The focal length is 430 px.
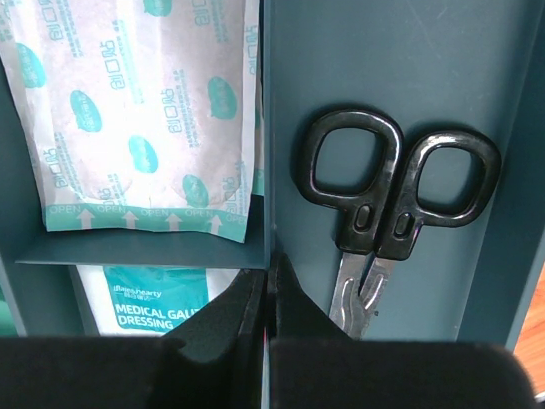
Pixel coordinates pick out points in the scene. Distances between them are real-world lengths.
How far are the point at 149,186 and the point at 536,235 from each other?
0.110 m

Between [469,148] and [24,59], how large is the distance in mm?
124

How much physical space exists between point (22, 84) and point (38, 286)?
2.37 inches

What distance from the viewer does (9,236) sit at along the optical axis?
121 mm

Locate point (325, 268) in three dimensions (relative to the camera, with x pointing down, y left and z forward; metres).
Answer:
(0.022, -0.019, 0.150)

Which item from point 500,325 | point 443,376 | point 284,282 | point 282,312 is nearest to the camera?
point 443,376

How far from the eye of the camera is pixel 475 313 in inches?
5.96

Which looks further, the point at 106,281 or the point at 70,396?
the point at 106,281

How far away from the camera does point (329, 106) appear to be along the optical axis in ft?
0.407

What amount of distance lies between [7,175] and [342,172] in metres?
0.095

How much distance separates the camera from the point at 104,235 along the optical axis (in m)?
0.132

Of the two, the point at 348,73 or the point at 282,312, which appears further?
the point at 348,73

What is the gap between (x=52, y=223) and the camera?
0.428ft

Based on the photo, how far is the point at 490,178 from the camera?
0.416 ft

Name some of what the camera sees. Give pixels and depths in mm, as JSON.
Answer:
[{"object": "white-and-teal dressing packet", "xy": [137, 100], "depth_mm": 115}, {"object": "grey-blue inner tray", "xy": [428, 60], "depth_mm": 118}, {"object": "gauze dressing pack", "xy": [152, 300], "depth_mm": 143}]

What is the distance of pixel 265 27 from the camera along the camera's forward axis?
0.101 meters

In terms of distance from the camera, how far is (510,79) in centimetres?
11.8

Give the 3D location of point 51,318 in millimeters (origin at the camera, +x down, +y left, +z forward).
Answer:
(37, 72, 142)
